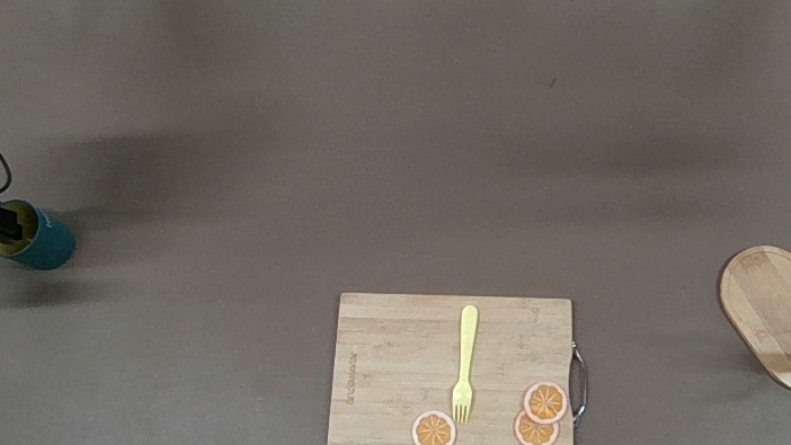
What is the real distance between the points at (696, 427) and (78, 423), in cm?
84.6
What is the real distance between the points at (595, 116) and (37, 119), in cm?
88.9
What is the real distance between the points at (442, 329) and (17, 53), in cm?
84.1
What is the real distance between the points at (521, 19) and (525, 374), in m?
0.576
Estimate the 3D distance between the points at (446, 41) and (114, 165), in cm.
56.1
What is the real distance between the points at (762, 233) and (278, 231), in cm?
71.9
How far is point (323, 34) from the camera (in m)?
1.233
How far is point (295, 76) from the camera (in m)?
1.210
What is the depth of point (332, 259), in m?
1.101
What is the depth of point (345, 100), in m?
1.189
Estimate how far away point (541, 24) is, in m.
1.236
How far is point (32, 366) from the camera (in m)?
1.048
